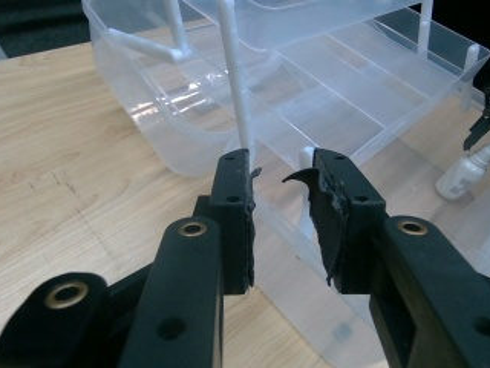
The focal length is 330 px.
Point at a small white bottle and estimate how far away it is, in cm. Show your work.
Location: (466, 172)
Edges: (459, 159), (480, 179)
Size in pixels = √((480 - 459)² + (179 - 159)²) = 29 px
Actual size ≈ 3.1 cm
Distance = focal length · actual size / size in pixels = 330 · 3.1 / 29 = 35.3 cm
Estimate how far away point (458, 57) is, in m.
0.351
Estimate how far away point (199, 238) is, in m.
0.072
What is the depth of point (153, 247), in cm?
29.0
